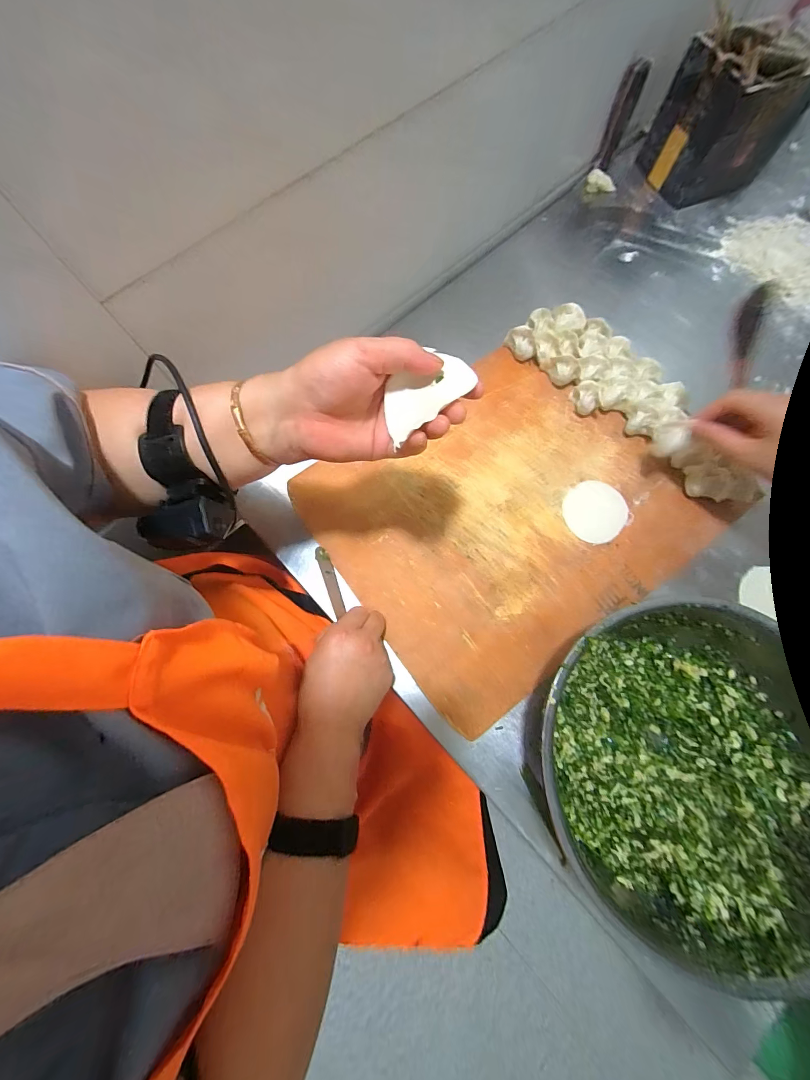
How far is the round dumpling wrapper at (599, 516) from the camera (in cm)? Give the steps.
Edge pixels: (561, 512), (629, 512)
True size: about 8.3 cm
Size in the image = 629 - 561 = 68 px
Focal length: about 380 px
Depth = focal length * true size / size in the image = 380 * 8.3 / 68 = 46.4 cm
